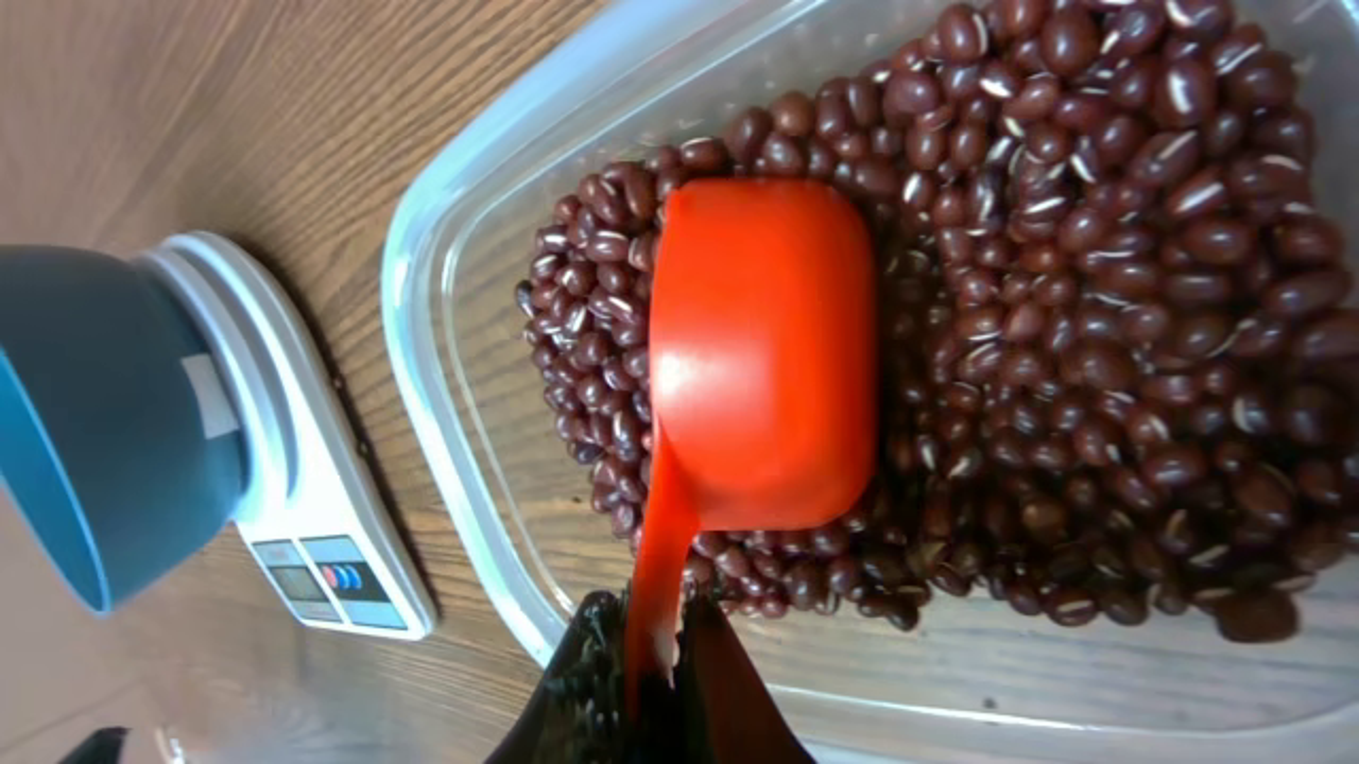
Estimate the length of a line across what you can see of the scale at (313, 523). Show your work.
Physical span ≈ 21.5 cm
Opposite edges: (187, 235), (365, 634)
Span in pixels = sqrt((365 - 187)^2 + (634 - 235)^2) = 437 px
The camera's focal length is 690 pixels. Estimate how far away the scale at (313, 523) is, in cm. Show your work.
Distance from the camera = focal length * physical span / span in pixels = 690 * 21.5 / 437 = 33.9 cm
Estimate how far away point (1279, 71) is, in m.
0.079
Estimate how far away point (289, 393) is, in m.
0.300
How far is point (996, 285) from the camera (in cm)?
10.3
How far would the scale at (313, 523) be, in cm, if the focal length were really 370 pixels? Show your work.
Distance from the camera = focal length * physical span / span in pixels = 370 * 21.5 / 437 = 18.2 cm
